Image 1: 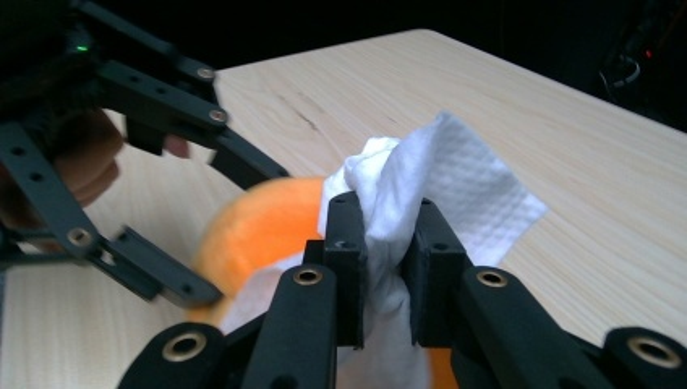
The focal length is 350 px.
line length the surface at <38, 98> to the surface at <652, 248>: 14.6 inches.
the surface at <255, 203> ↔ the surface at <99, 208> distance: 8.5 inches.
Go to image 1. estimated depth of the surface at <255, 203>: 5.2 inches.
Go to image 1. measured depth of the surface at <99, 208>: 10.9 inches.
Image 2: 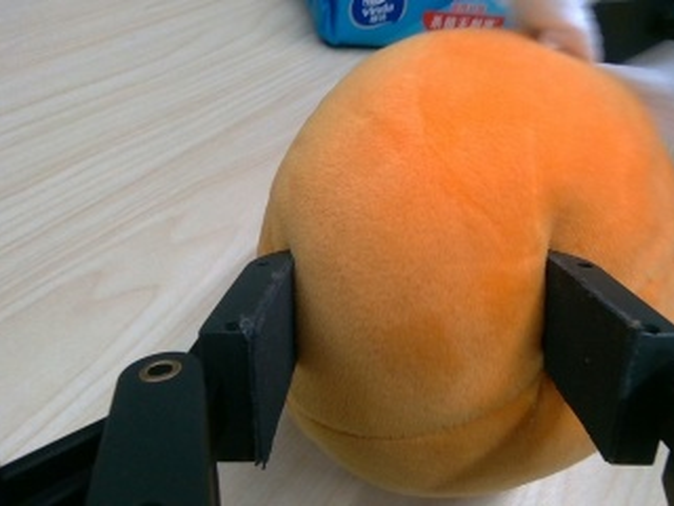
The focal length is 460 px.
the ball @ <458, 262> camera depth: 3.1 inches.
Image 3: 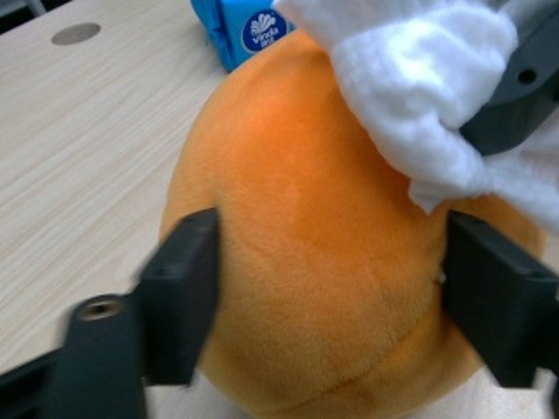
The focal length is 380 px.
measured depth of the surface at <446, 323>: 3.4 inches.
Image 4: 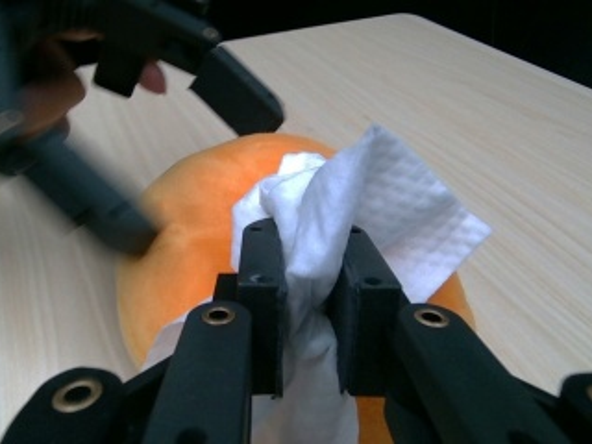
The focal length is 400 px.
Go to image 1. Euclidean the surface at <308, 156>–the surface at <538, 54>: 58.1 inches.
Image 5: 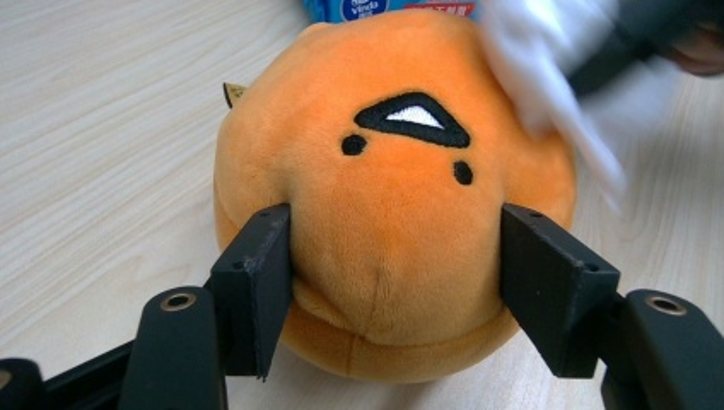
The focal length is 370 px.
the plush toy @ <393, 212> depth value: 3.0 inches.
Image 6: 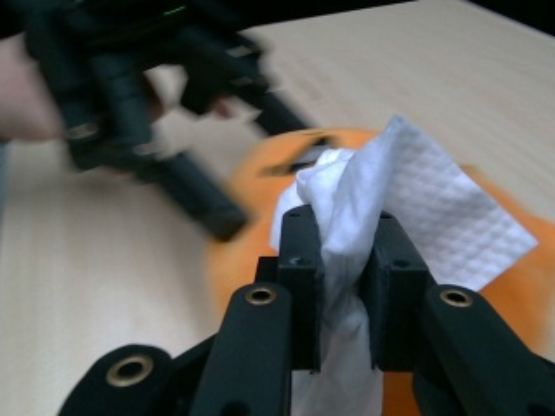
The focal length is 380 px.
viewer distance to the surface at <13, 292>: 8.5 inches.
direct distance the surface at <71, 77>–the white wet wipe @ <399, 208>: 4.9 inches.
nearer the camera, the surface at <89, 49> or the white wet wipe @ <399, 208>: The white wet wipe @ <399, 208>.
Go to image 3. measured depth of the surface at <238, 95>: 3.6 inches.
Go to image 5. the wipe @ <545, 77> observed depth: 3.5 inches.
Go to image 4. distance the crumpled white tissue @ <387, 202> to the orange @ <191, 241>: 2.2 inches.
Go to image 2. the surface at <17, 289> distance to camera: 7.0 inches.
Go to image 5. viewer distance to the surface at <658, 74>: 4.2 inches.
